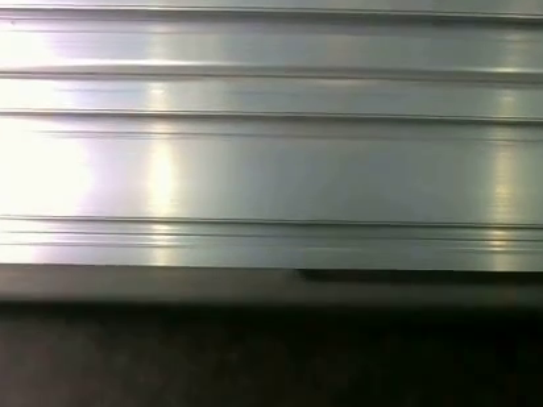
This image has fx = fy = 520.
- true distance the surface at (x=369, y=42) to the surface at (x=446, y=11) (inches): 1.2
- the surface at (x=525, y=67) z distance from camera (inches): 7.9
- estimated depth of the surface at (x=110, y=24) (inches): 8.2
